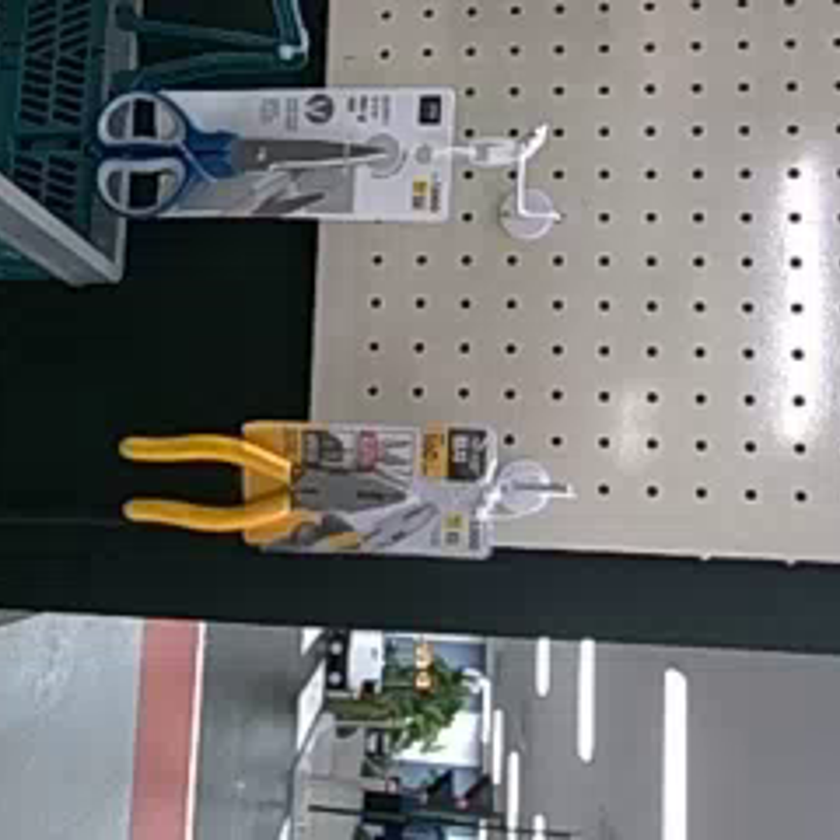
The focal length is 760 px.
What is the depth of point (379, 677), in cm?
306.2
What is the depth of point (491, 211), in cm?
49.4
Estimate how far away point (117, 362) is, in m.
0.545
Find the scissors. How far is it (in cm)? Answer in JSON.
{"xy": [169, 155], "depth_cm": 43.2}
